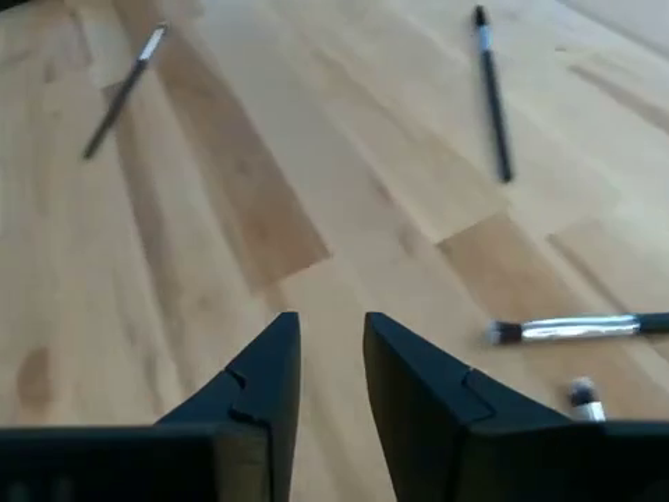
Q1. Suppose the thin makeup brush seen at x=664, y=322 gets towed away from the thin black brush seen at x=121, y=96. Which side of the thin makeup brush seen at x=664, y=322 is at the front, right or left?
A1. right

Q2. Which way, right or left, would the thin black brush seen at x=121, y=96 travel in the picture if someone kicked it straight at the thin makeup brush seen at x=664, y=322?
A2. right

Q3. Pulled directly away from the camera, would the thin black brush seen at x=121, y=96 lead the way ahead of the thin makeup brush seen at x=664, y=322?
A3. yes

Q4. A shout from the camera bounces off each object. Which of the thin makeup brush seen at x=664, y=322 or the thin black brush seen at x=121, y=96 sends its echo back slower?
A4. the thin black brush

